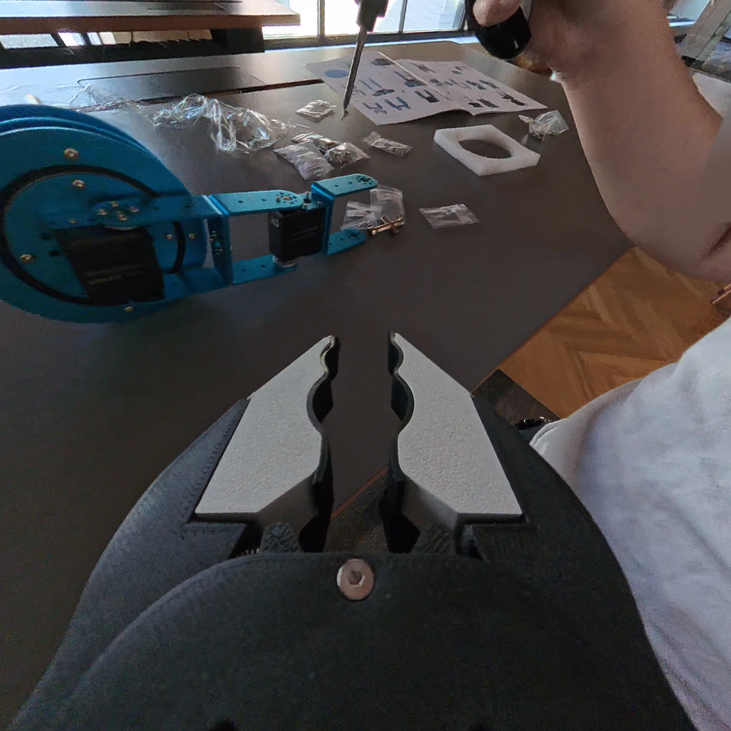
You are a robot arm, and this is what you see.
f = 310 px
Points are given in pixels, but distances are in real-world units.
Distance between the point at (303, 251) and the point at (720, 406) please 28.4 cm.
distance camera the blue servo arm assembly at (158, 221) 17.1 cm.
What depth would a depth sensor at the camera report for the point at (303, 251)? 26.1 cm.
Please tell me the depth of the point at (87, 300) as seen from the camera. 19.8 cm.
The blue servo arm assembly at (158, 221) is how far from the point at (260, 224)? 15.7 cm.
Can you tell how far the point at (77, 125) is from the camera? 15.4 cm.
Between the point at (260, 224) and the point at (318, 13), which is further from where the shot was taken? The point at (318, 13).
